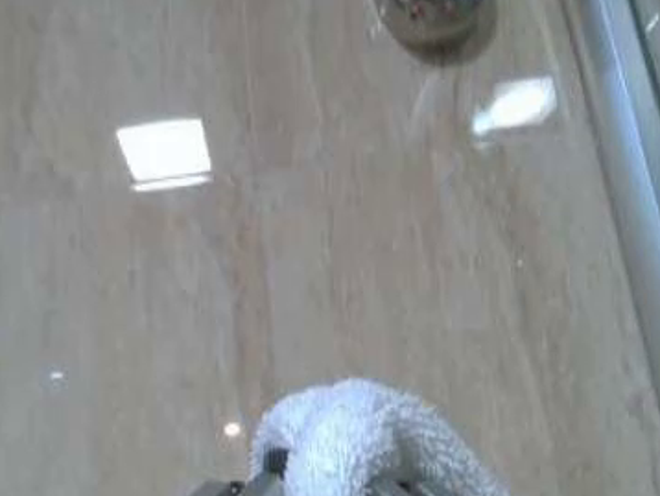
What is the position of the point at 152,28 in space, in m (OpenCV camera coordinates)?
(-0.136, -0.125, 0.456)

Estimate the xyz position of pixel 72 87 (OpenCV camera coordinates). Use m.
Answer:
(-0.191, -0.089, 0.437)

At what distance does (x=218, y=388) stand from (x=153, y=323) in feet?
0.18

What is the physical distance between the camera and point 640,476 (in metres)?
0.40

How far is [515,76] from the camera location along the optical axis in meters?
0.46

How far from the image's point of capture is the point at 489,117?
1.481ft

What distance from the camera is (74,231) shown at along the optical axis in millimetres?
407

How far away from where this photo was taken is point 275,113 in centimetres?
44.2

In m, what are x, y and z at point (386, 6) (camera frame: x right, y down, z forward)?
(0.041, -0.135, 0.462)

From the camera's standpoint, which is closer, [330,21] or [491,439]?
[491,439]

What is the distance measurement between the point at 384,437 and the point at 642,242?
1.025 ft

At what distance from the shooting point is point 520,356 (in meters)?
0.41

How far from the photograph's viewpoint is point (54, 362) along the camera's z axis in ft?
1.26

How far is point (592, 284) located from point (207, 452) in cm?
27.2

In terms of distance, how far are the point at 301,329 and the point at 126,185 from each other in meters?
0.15

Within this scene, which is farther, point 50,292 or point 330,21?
point 330,21

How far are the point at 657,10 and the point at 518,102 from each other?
102mm

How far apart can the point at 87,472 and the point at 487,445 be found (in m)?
0.26

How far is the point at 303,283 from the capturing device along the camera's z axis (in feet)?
1.34

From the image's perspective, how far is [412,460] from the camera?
0.18m
